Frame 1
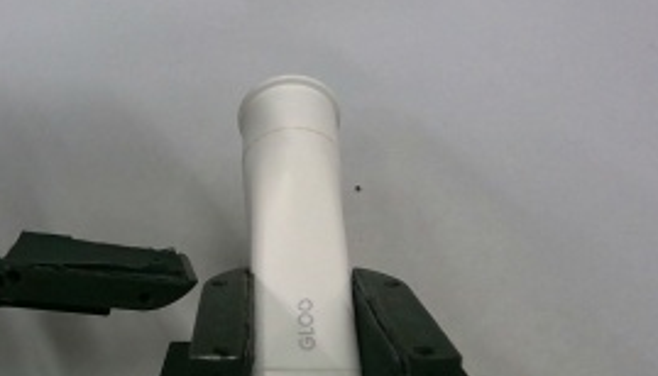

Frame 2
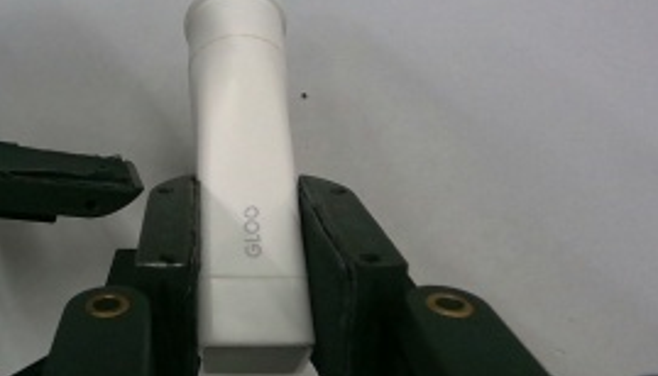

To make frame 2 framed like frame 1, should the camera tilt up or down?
up

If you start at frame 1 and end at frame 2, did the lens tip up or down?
down

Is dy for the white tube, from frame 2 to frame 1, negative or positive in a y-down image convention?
positive

